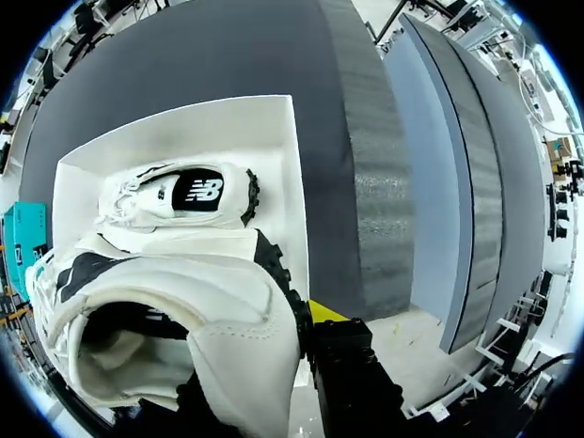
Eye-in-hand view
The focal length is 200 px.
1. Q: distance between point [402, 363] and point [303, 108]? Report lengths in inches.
73.5 inches.
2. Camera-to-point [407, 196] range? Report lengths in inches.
12.9 inches.
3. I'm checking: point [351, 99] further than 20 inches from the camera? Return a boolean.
False
